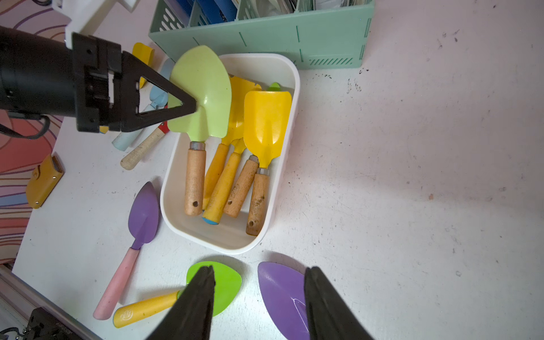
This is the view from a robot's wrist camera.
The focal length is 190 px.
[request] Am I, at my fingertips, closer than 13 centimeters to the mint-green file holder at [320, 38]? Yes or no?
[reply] No.
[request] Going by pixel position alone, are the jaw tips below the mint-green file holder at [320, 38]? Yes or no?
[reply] Yes.
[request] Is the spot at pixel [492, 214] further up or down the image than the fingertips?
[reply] Up.
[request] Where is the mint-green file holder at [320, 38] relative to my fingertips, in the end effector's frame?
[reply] 7.3 centimeters to the right / 12.0 centimeters up / 23.5 centimeters forward.
